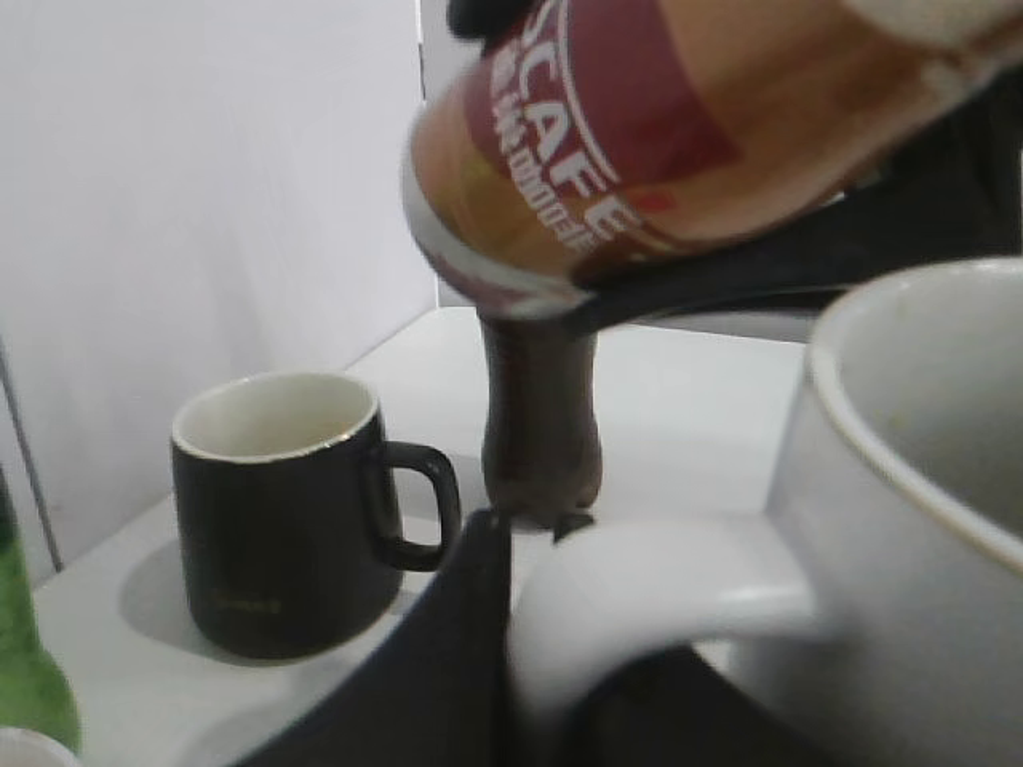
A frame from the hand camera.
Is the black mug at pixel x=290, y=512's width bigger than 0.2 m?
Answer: no
